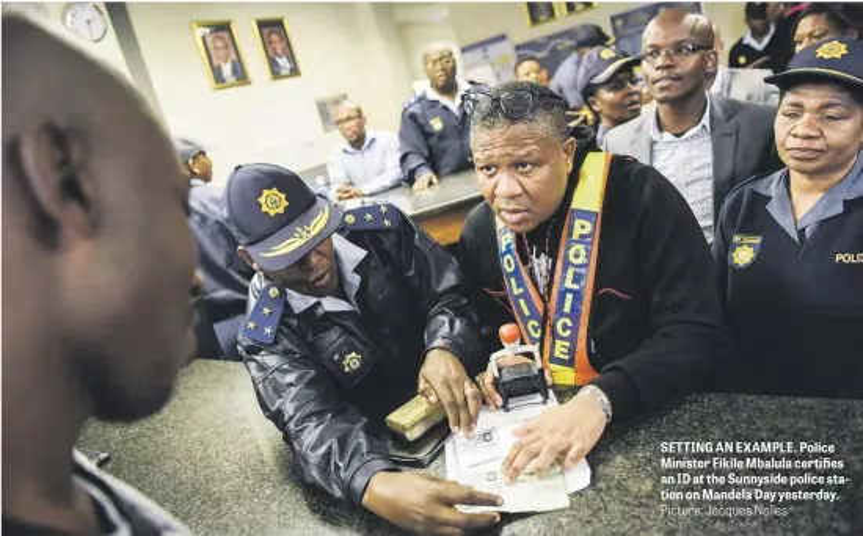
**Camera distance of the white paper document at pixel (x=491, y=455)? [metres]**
0.990 metres, roughly.

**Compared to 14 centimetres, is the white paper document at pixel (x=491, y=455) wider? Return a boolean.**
true

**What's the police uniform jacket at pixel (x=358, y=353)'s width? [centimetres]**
Approximately 50.0 centimetres.

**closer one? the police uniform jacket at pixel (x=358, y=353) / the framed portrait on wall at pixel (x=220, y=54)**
The nearer one is the police uniform jacket.

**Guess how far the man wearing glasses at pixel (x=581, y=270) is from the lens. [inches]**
Estimated at 47.6 inches.

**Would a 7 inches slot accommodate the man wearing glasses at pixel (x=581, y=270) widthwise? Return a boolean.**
false

